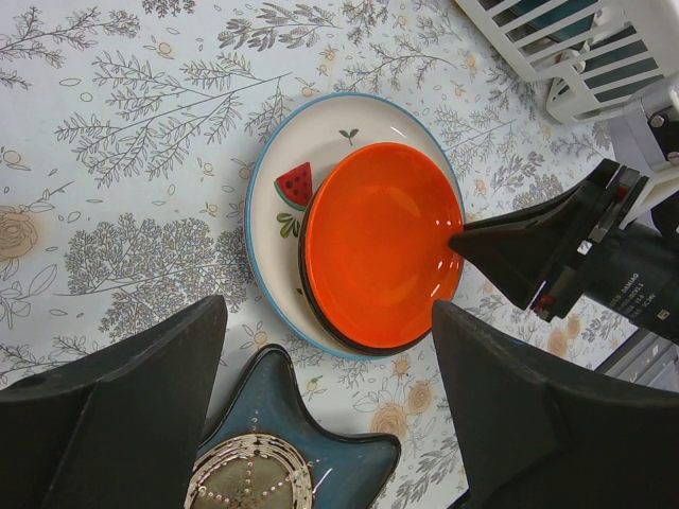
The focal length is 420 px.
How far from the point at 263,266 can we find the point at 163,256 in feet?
0.214

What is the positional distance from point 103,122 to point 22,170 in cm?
5.3

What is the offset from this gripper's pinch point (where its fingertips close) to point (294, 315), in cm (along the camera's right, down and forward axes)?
(-2.4, 2.1, 13.6)

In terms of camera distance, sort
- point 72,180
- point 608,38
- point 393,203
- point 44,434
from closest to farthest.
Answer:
point 44,434, point 72,180, point 393,203, point 608,38

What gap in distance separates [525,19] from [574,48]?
0.190 ft

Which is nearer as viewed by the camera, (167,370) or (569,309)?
(167,370)

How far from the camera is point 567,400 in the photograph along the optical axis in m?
0.066

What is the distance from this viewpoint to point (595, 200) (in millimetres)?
240

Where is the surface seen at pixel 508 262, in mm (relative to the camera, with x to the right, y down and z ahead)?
(131, 3, 307)

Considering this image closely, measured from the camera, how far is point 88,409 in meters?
0.067

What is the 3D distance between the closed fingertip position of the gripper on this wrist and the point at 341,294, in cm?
14.7

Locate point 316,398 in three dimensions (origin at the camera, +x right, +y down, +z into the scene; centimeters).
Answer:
(-1.1, 10.9, 32.5)

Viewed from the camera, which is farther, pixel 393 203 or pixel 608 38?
pixel 608 38

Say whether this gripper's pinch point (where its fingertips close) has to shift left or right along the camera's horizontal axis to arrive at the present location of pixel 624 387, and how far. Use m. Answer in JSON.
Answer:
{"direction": "right", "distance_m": 0.053}

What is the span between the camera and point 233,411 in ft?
0.890

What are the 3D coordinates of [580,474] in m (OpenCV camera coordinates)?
(0.038, 0.033, 0.063)

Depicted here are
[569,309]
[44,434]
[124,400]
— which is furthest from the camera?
[569,309]

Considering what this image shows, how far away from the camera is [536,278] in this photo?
291 mm

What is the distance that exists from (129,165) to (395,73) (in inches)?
9.67

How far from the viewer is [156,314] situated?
0.268m

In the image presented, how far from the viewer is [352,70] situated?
1.163ft

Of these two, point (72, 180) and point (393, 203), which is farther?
point (393, 203)

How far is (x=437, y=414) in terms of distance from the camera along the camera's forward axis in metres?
0.390

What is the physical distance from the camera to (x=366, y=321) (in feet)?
0.999

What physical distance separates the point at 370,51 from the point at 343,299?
22.4cm

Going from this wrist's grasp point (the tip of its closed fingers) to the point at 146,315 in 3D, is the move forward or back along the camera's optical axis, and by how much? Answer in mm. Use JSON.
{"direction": "forward", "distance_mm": 115}

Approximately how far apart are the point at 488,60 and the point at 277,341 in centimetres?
37.3
